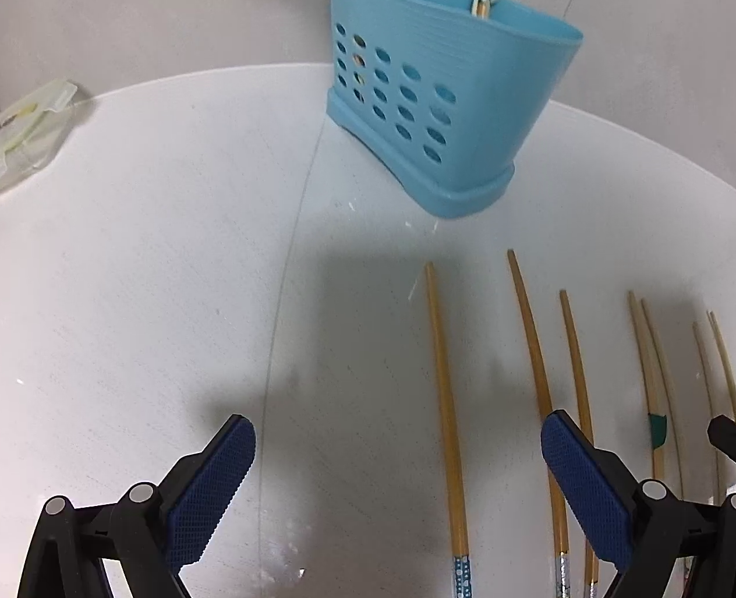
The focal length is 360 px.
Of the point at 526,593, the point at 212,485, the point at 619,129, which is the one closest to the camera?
the point at 212,485

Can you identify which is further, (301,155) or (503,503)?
(301,155)

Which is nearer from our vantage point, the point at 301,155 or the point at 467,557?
the point at 467,557

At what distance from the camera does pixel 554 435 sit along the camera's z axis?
0.317 ft

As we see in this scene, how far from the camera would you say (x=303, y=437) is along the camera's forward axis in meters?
0.17

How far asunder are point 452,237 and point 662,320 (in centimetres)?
18.0

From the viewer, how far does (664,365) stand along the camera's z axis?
192mm

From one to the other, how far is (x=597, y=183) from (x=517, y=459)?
0.817 feet

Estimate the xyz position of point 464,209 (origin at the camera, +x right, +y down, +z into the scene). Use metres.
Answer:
(0.062, -0.059, 0.223)

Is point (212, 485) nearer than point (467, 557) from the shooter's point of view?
Yes

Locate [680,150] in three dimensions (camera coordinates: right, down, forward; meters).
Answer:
(0.407, -0.210, 0.309)

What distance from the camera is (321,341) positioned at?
19.0cm

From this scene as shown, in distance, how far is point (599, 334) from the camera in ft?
0.66

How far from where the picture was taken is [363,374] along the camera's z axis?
183mm

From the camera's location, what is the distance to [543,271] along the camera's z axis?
0.711 ft

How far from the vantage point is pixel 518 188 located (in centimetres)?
24.7

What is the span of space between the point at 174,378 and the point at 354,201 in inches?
6.14

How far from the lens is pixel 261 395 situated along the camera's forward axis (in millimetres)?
176

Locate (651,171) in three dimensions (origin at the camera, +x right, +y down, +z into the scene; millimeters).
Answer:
(310, -150, 288)

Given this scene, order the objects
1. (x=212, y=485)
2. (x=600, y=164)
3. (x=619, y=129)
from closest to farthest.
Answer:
(x=212, y=485) → (x=600, y=164) → (x=619, y=129)

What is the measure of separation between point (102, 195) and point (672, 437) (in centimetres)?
47.6

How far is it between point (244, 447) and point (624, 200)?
34.3cm

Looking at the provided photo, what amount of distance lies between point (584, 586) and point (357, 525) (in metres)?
0.14
